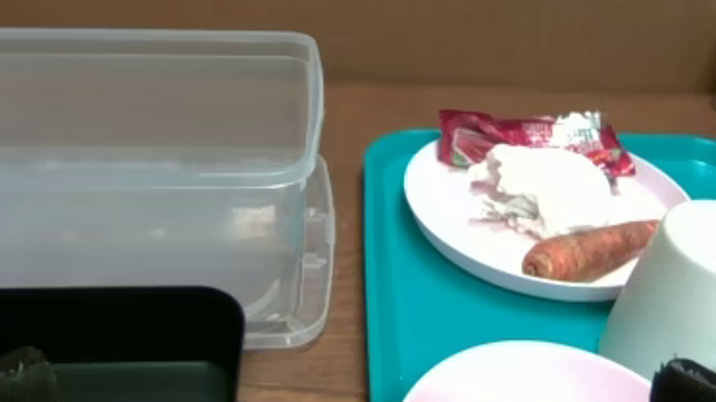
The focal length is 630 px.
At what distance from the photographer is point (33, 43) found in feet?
1.34

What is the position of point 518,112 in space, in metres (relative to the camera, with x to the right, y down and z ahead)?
(0.148, -0.082, 0.572)

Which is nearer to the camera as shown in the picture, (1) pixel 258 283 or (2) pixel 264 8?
(1) pixel 258 283

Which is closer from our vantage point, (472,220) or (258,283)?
(258,283)

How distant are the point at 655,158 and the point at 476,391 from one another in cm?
32.6

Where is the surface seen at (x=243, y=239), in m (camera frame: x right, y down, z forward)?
(-0.053, 0.017, 0.291)

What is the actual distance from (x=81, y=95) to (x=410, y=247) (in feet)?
0.83

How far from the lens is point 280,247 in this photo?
297 millimetres

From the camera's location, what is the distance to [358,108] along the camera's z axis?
0.57m

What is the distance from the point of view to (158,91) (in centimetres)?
43.4

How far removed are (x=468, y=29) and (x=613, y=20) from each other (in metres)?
0.14

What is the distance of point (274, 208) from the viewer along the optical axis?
277 mm

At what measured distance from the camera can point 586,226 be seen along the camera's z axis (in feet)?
1.26

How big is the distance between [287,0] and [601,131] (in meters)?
0.31

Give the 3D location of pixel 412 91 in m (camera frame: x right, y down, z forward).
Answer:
(0.053, -0.107, 0.605)

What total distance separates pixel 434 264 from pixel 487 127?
0.12 meters

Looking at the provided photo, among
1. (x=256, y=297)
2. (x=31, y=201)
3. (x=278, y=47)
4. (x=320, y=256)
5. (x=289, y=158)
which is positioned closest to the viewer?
(x=31, y=201)

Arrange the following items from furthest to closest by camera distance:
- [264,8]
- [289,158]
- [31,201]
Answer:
[264,8], [289,158], [31,201]

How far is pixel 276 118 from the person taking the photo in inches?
17.51

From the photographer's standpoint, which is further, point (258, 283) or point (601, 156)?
point (601, 156)

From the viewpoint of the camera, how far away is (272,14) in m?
0.59

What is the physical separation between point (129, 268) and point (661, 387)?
263 mm

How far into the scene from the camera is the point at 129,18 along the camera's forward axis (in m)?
0.60
